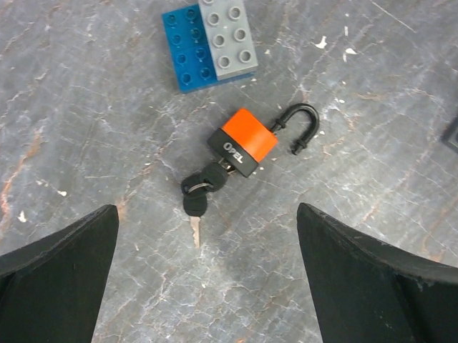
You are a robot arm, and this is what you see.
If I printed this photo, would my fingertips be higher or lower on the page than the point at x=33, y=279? In the photo, the fingertips appear higher than the point at x=33, y=279.
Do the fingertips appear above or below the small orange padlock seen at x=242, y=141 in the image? The fingertips appear below the small orange padlock seen at x=242, y=141 in the image.
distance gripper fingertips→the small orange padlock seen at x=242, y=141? I estimate 11.5 centimeters.
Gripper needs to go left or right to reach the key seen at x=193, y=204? Pretty sure it's left.
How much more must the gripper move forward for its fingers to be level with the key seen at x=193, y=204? About 7.2 centimeters along the axis.
